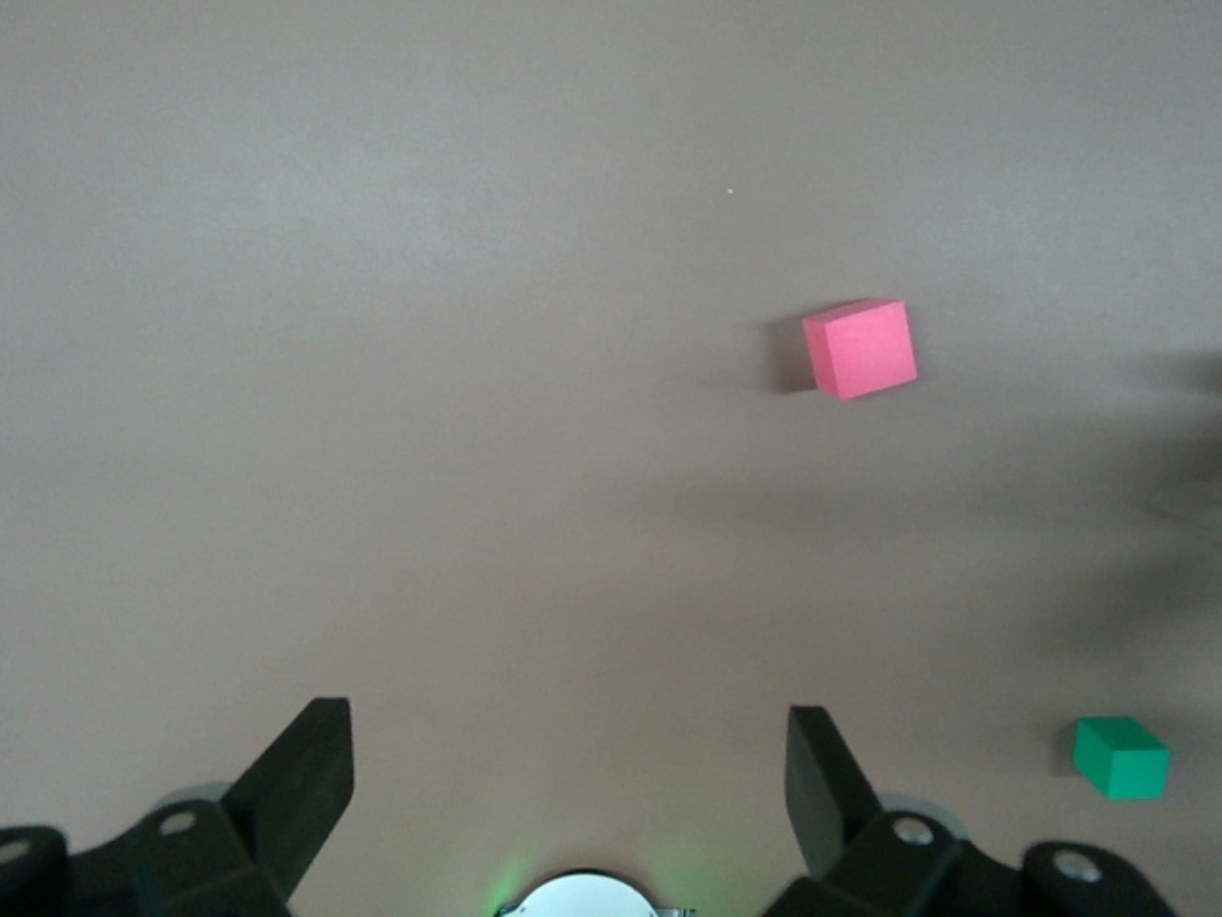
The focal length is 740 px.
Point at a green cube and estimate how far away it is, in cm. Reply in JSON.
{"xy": [1121, 759], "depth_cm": 64.0}
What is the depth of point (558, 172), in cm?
56.3
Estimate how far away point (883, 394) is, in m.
0.607
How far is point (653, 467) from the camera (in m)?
0.621
